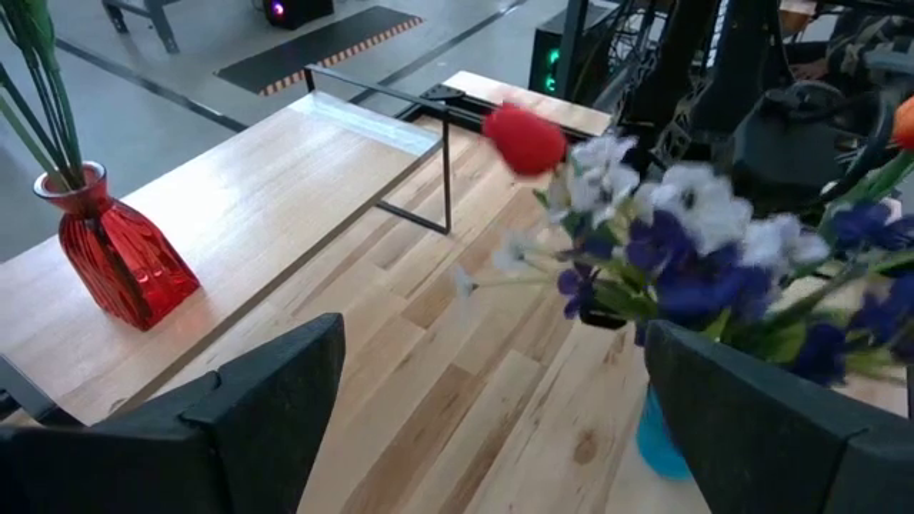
How far forward, along the gripper's axis, is the red vase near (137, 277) from the tips of the jaws? No need to be exact.
Around 19 cm

I need to line up with the red vase. How far sideways? No need to be exact.
Left: 23 cm

